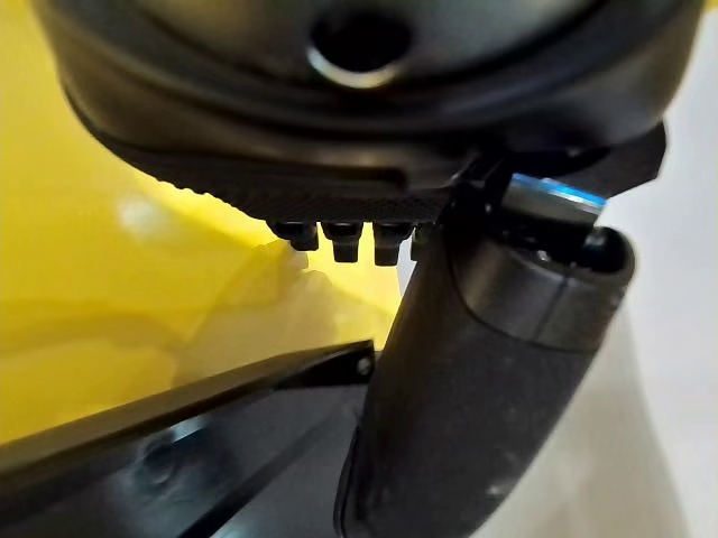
Q: Camera-to-surface at (42,177) range? Roughly is fine.
A: 9 cm
Q: Figure out whether the surface at (18,382) or the surface at (107,172) is nearer the camera.
A: The surface at (18,382)
Q: Tell me which of the surface at (136,164) and the surface at (246,303) is more distant from the lens.
A: The surface at (246,303)
Q: What's the straight distance from the surface at (159,213) over to the surface at (246,303)? Roughly is fine.
A: 5 cm
Q: Which is nearer to us in this shot, the surface at (159,213) or the surface at (261,392)?
A: The surface at (261,392)
Q: From the surface at (107,172), how far is the surface at (42,177)? Roughly is fine.
A: 2 cm
